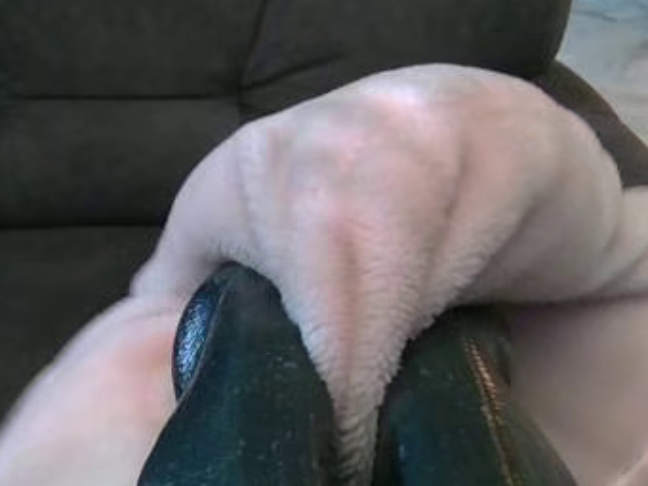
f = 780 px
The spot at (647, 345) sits 10.9 centimetres from the camera.
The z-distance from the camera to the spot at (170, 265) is 11.4 centimetres.
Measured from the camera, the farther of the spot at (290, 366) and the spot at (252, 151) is the spot at (252, 151).
